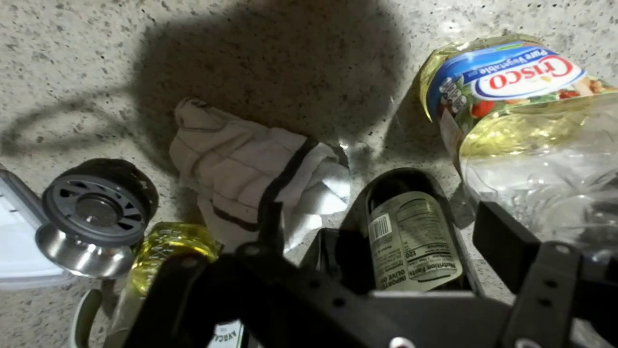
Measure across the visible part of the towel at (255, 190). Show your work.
True size ~ 15.1 cm
Opposite edges: (173, 162), (324, 214)
Apparent size = sqrt((324 - 173)**2 + (214 - 162)**2) = 160 px
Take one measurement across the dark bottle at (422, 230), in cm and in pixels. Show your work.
True size ~ 7.9 cm
Opposite edges: (369, 239), (452, 226)
Apparent size = sqrt((452 - 369)**2 + (239 - 226)**2) = 84 px
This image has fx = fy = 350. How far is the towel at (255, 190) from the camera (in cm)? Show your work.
Depth = focal length * true size / apparent size = 350 * 15.1 / 160 = 33.0 cm
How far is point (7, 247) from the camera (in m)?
0.451
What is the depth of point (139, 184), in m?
0.352
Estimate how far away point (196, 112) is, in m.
0.315
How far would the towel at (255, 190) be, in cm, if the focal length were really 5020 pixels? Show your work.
Depth = focal length * true size / apparent size = 5020 * 15.1 / 160 = 473.8 cm
